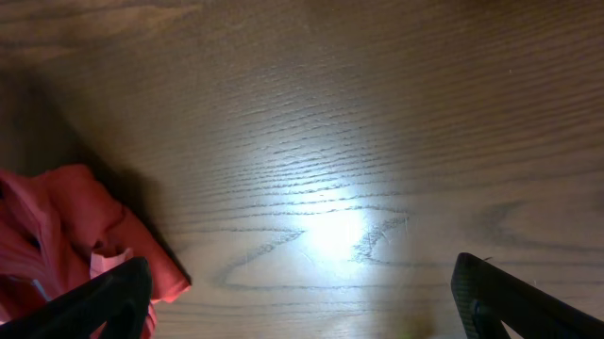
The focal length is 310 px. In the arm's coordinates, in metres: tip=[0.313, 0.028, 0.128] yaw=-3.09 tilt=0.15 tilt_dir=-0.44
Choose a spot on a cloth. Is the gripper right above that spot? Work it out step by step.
Cloth: at (72, 234)
Spot straight below the gripper: (325, 149)
Offset right in the image ≈ -0.197 m
Offset up in the image ≈ -0.068 m
Image right, in the arm's axes = (cos(yaw), sin(yaw)) = (cos(-3.09), sin(-3.09)) = (-0.999, -0.052)
Image up, in the arm's axes = (-sin(yaw), cos(yaw)) = (0.052, -0.999)
Move = offset right × image right + offset up × image up = -0.197 × (-0.999, -0.052) + (-0.068) × (0.052, -0.999) = (0.193, 0.078) m
New position = tip + move = (0.313, 0.028) + (0.193, 0.078) = (0.506, 0.106) m
Length of the move = √(0.193² + 0.078²) = 0.208 m
Lined up (within 0.02 m)? 0.208 ≥ 0.02, so no
